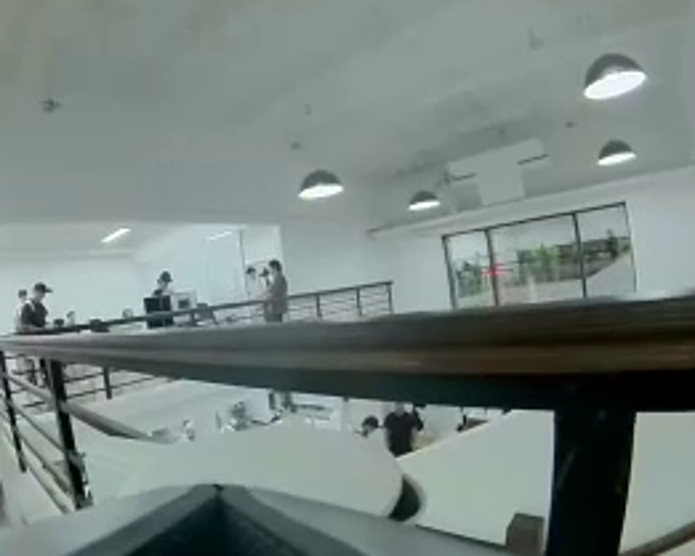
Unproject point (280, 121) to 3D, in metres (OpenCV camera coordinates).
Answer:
(-0.747, -1.936, 4.746)

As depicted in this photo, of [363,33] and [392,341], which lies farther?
[363,33]

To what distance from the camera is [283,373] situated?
0.44m

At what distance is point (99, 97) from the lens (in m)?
3.41

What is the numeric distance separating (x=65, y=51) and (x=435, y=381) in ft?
13.17

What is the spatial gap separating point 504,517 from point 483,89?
14.134 ft

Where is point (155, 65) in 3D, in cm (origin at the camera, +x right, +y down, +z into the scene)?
(-171.6, -209.4, 329.9)

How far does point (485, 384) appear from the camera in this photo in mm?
322

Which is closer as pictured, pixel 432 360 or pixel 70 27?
pixel 432 360

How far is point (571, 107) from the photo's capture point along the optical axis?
4851 millimetres

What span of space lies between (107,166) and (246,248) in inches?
89.13

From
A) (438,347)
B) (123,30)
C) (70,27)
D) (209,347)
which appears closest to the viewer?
(438,347)

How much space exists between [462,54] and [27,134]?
4482 millimetres

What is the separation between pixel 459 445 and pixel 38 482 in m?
2.23

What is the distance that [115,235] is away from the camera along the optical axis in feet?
15.42

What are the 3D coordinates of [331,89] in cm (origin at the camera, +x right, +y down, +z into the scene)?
(-10.3, -208.6, 430.6)

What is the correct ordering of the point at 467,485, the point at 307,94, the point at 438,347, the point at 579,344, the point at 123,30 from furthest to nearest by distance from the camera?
the point at 307,94, the point at 123,30, the point at 467,485, the point at 438,347, the point at 579,344

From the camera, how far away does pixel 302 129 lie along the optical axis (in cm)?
495.3

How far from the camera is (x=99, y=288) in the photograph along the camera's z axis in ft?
14.66

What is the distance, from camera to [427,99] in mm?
4659

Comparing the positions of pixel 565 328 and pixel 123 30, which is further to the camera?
pixel 123 30

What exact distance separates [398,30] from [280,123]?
1821 millimetres

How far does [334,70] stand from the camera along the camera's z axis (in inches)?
158.00
